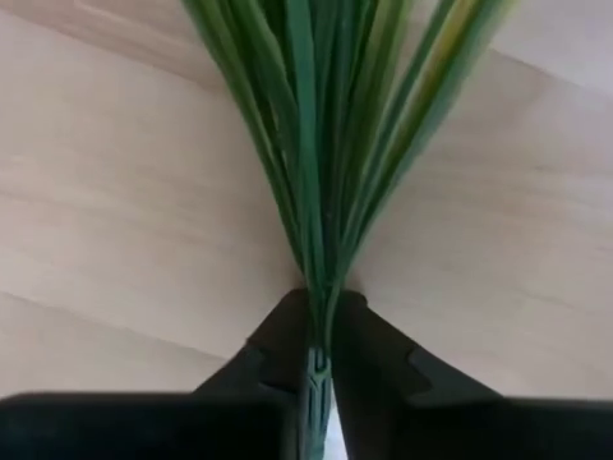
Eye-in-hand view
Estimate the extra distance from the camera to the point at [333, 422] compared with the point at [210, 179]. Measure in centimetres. around 2.9 centimeters
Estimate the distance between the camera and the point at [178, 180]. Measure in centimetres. around 7.9 centimeters
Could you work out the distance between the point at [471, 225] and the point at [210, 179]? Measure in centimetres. around 5.4 centimeters
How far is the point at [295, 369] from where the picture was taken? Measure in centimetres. around 6.2 centimeters
